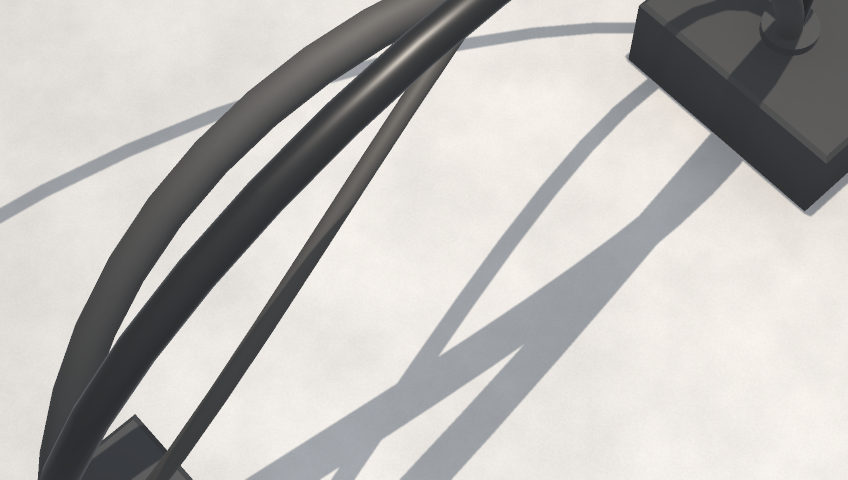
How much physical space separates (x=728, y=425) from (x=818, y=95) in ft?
0.48

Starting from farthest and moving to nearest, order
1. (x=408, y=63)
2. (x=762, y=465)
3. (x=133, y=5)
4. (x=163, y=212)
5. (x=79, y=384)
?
1. (x=133, y=5)
2. (x=762, y=465)
3. (x=79, y=384)
4. (x=163, y=212)
5. (x=408, y=63)

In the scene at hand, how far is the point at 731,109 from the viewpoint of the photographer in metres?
0.69

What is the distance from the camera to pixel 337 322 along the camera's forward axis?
682mm

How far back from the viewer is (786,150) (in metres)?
0.68

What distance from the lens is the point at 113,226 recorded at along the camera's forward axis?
2.308ft

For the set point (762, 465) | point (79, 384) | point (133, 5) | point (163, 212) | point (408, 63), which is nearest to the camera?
point (408, 63)

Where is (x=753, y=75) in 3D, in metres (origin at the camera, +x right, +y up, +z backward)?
(0.143, 0.071, -0.680)

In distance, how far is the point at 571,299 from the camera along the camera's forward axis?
2.250 feet

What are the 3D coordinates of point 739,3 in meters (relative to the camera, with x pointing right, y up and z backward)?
(0.140, 0.105, -0.697)

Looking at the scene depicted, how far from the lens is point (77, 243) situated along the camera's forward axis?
70.0 cm

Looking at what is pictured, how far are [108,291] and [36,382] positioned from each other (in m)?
0.25

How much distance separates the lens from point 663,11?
69.6cm

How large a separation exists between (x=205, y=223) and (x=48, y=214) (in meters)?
0.07

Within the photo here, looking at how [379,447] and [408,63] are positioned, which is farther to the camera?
[379,447]

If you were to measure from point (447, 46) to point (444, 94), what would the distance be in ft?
1.16

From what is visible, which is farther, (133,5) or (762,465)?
(133,5)

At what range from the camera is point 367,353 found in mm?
675

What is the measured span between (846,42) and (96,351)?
1.266 ft

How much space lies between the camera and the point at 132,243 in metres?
0.43

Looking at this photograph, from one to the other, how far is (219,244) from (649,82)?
40.5 centimetres

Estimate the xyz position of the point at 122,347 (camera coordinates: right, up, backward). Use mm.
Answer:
(-73, -26, -379)
